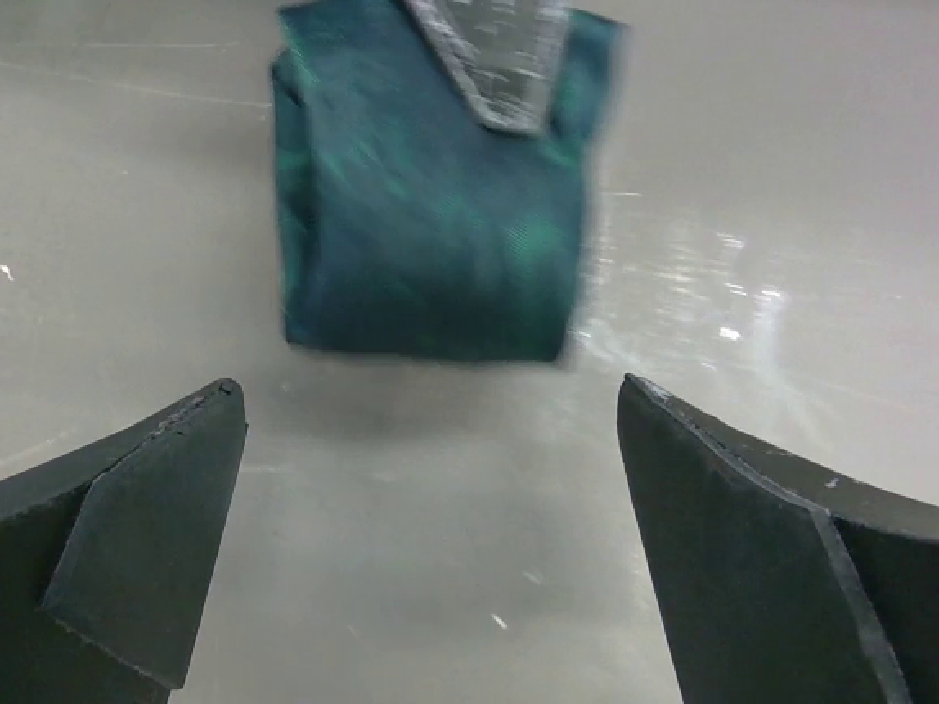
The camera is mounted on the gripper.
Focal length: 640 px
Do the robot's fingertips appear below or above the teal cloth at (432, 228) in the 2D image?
below
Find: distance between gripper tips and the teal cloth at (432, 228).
4.6 cm
